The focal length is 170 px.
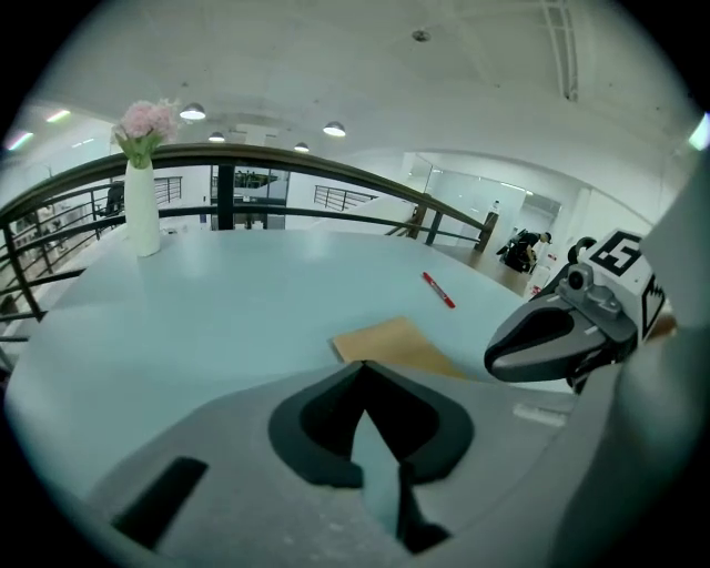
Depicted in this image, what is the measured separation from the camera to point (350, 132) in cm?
379.0

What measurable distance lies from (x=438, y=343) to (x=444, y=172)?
5743mm

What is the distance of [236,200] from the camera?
15.987 feet

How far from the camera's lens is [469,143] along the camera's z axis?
2088 mm

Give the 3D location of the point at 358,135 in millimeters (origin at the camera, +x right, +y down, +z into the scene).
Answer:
(-52, -3965, 3698)

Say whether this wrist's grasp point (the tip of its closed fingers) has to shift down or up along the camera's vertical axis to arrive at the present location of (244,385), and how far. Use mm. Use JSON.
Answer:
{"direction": "down", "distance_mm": 38}

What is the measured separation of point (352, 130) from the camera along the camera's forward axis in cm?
370.2

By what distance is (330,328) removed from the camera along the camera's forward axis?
0.204m

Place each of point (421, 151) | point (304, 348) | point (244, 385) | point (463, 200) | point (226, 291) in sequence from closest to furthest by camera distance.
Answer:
point (244, 385), point (304, 348), point (226, 291), point (421, 151), point (463, 200)

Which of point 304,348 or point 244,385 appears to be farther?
point 304,348

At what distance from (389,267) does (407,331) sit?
0.238 meters

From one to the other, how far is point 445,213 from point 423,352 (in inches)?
58.13

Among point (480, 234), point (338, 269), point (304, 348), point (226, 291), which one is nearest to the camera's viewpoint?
point (304, 348)

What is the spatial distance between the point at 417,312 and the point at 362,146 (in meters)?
5.150

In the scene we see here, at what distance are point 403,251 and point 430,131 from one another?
11.925ft

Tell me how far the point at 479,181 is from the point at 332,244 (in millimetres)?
5193

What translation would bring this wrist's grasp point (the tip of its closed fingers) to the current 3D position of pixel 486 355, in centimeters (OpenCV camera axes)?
(10.8, 1.5, 1.5)

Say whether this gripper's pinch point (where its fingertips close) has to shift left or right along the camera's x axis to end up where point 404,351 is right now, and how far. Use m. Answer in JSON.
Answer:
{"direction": "right", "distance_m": 0.044}

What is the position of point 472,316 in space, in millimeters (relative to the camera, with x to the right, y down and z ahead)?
(227, 73, 301)

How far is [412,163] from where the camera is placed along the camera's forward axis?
142.69 inches

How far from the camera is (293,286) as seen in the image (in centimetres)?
26.3

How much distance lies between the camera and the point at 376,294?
30.1 cm

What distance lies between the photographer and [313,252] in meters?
0.412

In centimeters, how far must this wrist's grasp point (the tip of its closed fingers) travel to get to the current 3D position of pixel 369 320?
12.6

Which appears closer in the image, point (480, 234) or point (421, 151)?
point (480, 234)

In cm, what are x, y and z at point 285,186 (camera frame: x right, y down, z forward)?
(-293.2, -369.6, 570.3)

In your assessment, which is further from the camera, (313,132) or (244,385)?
(313,132)
